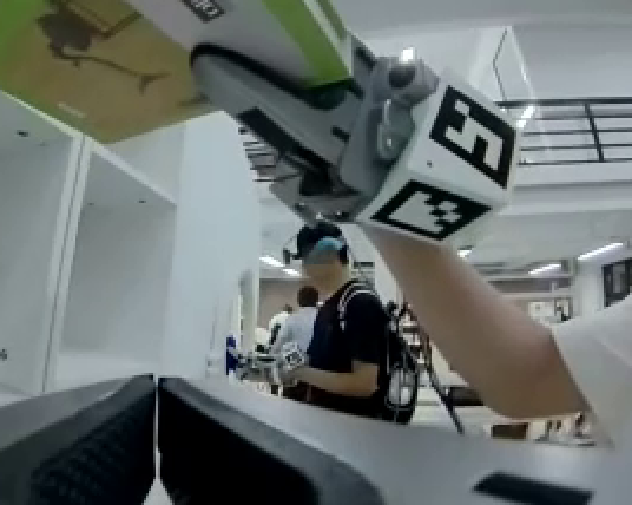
Could you figure out which of the point at (104, 1) and point (29, 310) is farther away? Answer: point (29, 310)
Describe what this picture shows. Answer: A hand-held gripper with black-and-white markers holds a green and tan object near empty white shelves, while a person in dark clothing and headgear stands in the background of a bright indoor space.
need distance point (192, 359) to point (152, 234)
(in mm) Answer: 796 mm
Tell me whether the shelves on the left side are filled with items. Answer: No, the visible shelves on the left are empty.
distance from camera to point (119, 331)? (in mm) Answer: 579 mm
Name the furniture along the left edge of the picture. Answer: White shelving unit
